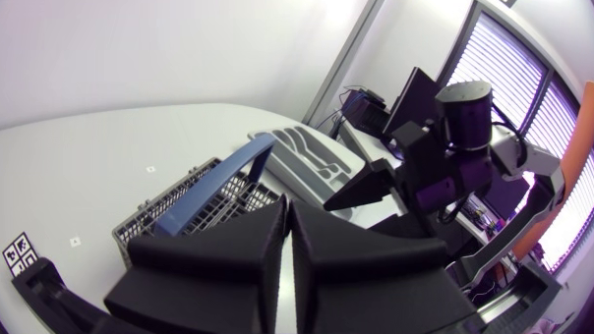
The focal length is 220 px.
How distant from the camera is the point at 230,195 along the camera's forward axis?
0.994 ft

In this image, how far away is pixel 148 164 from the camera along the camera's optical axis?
403 millimetres

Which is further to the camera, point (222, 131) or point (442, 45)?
point (442, 45)

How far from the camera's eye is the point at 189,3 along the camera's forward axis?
17.29 inches

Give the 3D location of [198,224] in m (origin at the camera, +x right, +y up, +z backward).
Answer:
(-0.114, -0.069, -0.237)

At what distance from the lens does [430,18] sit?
1.545 meters

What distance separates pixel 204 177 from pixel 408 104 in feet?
4.139

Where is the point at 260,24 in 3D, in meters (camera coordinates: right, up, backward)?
(-0.132, 0.525, -0.691)

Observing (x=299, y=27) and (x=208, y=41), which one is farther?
(x=299, y=27)

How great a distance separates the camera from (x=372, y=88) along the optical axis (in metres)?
2.067

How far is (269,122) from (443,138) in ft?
2.417

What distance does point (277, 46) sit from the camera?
847mm

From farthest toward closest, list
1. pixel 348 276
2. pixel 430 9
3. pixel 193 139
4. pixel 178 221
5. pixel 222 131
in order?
pixel 430 9 → pixel 222 131 → pixel 193 139 → pixel 178 221 → pixel 348 276

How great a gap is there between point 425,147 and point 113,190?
47.4cm

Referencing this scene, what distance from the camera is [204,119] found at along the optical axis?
0.651 meters

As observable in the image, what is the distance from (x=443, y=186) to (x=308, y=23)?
973 mm

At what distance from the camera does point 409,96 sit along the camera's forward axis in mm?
1111

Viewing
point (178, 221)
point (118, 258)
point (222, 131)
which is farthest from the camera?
point (222, 131)

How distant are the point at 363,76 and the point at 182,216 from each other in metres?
2.171

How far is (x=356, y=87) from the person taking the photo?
4.962 feet

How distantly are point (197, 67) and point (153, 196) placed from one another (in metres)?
0.475

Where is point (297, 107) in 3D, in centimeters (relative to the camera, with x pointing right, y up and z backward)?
(0.5, 36.6, -134.2)
